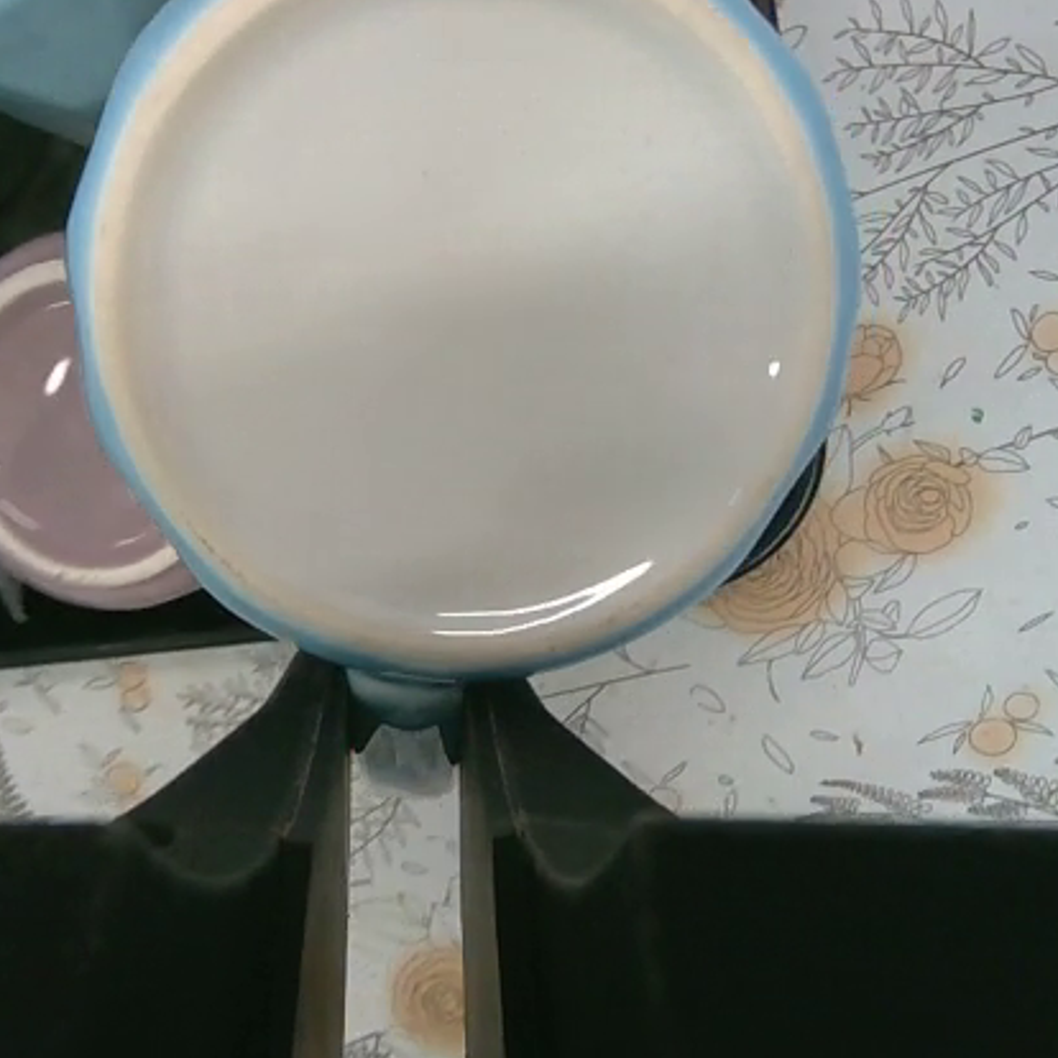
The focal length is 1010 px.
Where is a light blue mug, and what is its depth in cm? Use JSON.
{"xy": [463, 251], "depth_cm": 9.2}
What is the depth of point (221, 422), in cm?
9.6
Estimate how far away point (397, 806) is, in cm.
31.0
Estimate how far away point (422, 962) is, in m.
0.318
